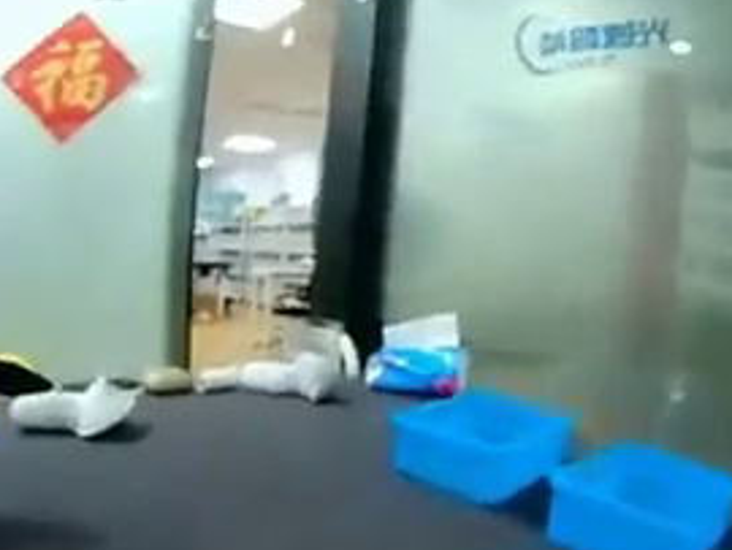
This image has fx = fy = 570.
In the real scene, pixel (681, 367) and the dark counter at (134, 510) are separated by 57.7 cm, point to point.
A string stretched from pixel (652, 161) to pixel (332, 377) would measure 48.6 cm.
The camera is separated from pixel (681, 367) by 58.1 cm.
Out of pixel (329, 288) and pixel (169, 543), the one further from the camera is pixel (329, 288).
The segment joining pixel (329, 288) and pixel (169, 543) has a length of 75.5 cm.
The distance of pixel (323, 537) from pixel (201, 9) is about 186.4 cm.
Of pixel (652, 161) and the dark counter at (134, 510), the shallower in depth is the dark counter at (134, 510).
